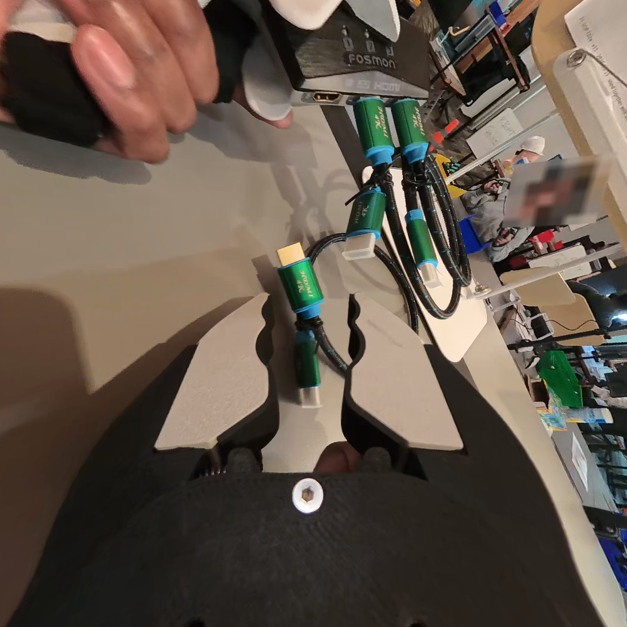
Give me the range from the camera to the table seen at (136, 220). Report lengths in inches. 5.0
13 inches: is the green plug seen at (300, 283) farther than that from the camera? no
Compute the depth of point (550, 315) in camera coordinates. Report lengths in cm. 163.1
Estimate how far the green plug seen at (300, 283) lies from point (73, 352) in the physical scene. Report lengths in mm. 100
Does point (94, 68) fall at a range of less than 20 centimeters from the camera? yes
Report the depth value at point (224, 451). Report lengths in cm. 6.4
